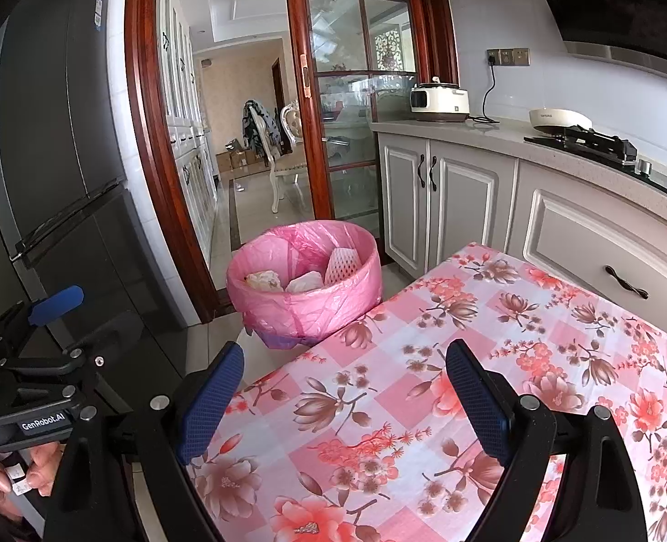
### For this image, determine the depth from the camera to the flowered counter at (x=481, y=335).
33.2 cm.

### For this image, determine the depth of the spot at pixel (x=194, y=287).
129.6 cm.

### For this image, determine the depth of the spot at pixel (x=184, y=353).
115.6 cm.

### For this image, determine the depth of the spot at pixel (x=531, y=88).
80.3 cm.

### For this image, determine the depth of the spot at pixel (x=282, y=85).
437.2 cm.

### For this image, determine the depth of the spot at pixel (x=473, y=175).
73.7 cm.

